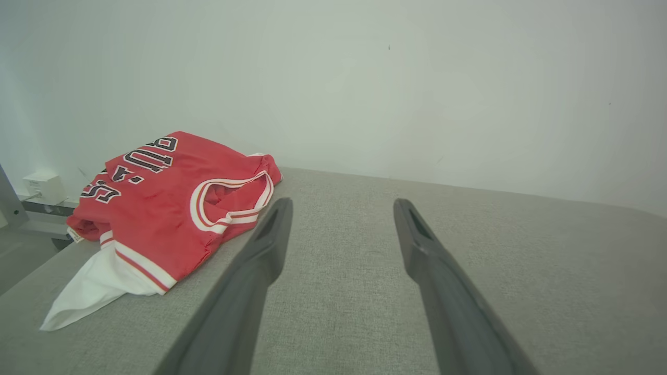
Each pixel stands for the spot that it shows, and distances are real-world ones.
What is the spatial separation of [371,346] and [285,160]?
547 millimetres

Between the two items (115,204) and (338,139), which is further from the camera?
(338,139)

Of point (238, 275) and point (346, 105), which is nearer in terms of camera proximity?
point (238, 275)

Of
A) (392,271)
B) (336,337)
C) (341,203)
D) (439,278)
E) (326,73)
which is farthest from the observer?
(326,73)

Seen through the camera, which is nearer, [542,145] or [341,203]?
[341,203]

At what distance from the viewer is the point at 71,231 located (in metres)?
0.29

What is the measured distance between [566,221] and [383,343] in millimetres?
398

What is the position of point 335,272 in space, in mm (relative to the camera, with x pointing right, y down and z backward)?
(2, 75, -259)

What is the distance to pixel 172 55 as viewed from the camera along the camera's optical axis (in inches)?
22.56

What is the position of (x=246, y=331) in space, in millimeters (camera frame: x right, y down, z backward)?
(-23, 35, -65)

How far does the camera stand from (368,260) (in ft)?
0.90

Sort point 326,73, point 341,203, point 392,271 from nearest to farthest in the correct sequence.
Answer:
point 392,271, point 341,203, point 326,73

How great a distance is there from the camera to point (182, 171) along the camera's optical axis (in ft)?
1.10

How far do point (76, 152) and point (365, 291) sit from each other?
0.91 m

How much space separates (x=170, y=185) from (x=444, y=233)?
0.35m

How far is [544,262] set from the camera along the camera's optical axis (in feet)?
0.97

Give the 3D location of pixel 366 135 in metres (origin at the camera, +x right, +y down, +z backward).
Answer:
(0.084, -0.162, -0.641)

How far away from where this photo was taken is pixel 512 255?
301 mm

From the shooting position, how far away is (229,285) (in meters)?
0.07

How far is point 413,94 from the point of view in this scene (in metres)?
0.60

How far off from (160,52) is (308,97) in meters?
0.36

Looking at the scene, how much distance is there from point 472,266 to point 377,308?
0.423 ft

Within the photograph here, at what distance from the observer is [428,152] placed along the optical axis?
0.65 metres
